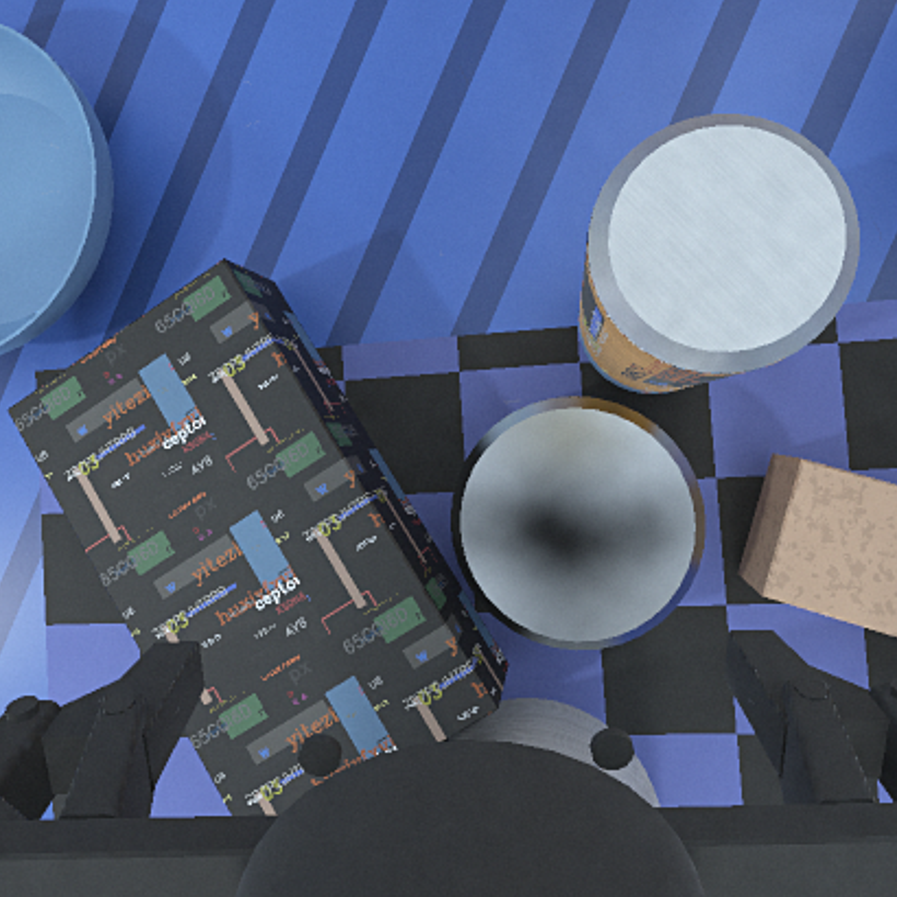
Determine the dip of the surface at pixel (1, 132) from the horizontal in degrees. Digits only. 0
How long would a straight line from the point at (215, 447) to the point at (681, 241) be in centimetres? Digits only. 17
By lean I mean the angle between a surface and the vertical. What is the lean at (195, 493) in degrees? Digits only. 90
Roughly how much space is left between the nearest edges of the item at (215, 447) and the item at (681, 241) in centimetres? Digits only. 9
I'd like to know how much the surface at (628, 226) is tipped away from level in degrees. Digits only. 0
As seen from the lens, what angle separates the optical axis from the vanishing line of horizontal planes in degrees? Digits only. 81
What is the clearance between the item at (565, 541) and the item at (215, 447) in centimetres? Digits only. 1
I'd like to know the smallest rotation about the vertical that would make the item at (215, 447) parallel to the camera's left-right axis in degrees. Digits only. 57
